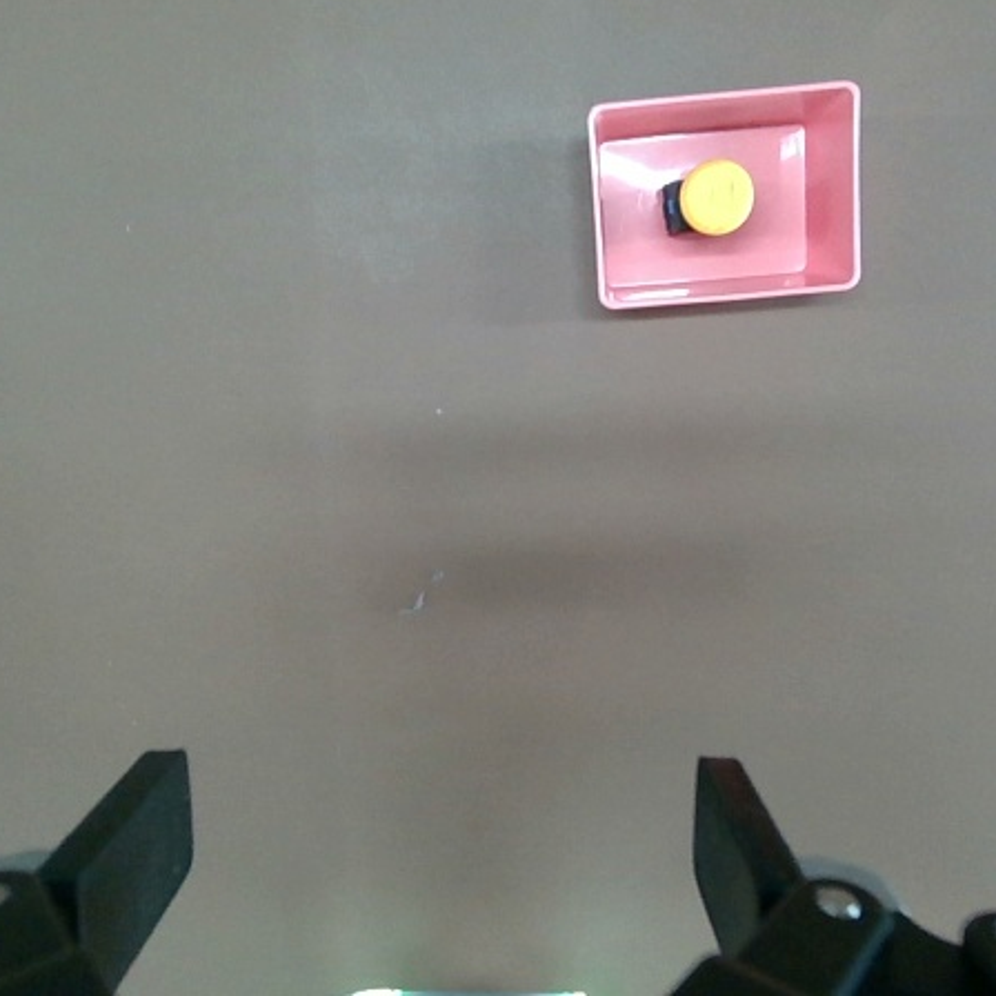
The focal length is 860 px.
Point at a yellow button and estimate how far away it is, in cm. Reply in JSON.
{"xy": [716, 194], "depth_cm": 45.3}
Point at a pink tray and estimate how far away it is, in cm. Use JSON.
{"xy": [792, 134], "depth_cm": 52.3}
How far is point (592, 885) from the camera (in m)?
0.638
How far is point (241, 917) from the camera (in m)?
0.653
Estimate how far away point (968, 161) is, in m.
0.526
